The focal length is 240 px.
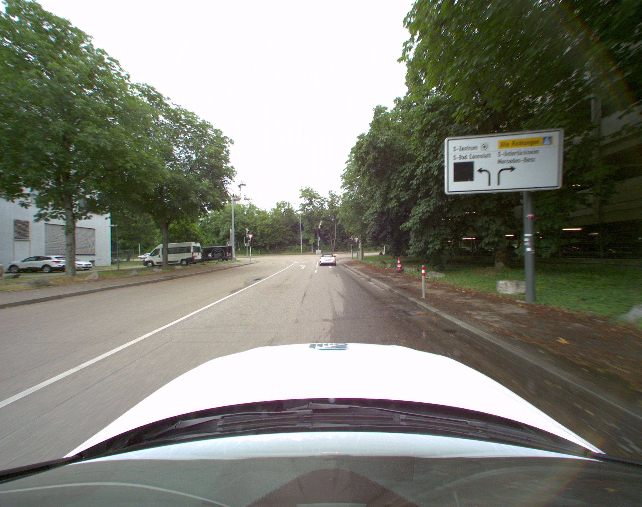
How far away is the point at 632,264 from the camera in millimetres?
9315

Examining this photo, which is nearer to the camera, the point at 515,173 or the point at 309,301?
the point at 515,173

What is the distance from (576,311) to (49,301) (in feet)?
48.1

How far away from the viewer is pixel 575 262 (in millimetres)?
11468

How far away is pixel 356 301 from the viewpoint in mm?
7473

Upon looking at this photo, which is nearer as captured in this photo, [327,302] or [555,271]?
[327,302]

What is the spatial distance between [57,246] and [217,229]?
36671 mm

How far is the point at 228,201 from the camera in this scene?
23.9 m

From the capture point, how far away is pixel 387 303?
709 centimetres

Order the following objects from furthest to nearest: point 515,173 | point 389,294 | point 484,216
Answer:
point 484,216 > point 389,294 > point 515,173

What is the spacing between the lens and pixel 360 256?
1334 inches

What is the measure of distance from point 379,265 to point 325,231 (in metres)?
47.0

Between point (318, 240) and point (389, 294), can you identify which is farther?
point (318, 240)

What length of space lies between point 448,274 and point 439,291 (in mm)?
3806

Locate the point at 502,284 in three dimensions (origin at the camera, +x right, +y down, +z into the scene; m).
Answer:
(5.20, 0.94, 7.07)

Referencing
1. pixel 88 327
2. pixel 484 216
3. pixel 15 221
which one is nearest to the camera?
pixel 88 327

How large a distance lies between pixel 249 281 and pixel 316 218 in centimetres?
5427

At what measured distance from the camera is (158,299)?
8.13 m

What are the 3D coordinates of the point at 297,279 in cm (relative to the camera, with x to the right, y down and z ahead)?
(-160, 157, 1374)

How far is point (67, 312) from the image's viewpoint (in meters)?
6.40

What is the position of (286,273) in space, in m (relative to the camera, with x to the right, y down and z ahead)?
(-2.96, 1.59, 18.39)

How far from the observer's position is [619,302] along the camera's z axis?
5147mm

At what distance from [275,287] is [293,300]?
3.11 m
